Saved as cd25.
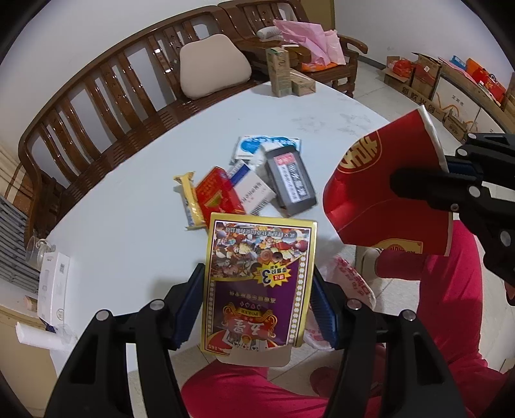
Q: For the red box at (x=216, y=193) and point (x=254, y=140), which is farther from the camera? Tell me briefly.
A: The farther one is point (x=254, y=140).
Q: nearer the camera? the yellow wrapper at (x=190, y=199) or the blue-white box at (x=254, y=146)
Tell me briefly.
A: The closer one is the yellow wrapper.
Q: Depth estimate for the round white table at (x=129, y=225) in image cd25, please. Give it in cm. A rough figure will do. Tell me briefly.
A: The round white table at (x=129, y=225) in image cd25 sits about 33 cm away.
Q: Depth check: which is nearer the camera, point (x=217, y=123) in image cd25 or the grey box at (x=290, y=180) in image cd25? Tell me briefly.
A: The grey box at (x=290, y=180) in image cd25, it seems.
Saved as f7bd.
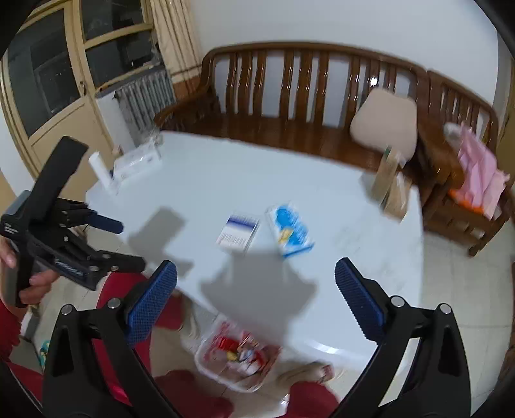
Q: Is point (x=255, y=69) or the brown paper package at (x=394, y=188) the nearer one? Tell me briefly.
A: The brown paper package at (x=394, y=188) is in front.
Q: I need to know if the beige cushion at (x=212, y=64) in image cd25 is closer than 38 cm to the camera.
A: No
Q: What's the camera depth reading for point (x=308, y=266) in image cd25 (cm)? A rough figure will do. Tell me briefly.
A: Around 9 cm.
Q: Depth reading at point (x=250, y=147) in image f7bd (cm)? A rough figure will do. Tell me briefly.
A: 63 cm from the camera.
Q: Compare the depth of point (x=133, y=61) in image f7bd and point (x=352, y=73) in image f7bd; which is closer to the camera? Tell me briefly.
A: Point (x=352, y=73) in image f7bd, it seems.
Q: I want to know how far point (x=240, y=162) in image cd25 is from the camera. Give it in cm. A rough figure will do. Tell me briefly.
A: About 30 cm from the camera.
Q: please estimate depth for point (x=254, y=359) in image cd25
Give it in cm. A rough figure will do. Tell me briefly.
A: Close to 9 cm.
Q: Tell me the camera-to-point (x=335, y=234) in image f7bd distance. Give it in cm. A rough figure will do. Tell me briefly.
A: It's about 38 cm away.
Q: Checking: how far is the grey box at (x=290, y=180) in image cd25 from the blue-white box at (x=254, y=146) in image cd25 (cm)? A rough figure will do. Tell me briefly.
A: roughly 11 cm
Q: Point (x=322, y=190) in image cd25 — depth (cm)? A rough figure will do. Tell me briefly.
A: It's 29 cm away.
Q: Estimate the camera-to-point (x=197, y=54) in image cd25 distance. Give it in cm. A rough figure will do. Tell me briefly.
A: That's 81 cm.
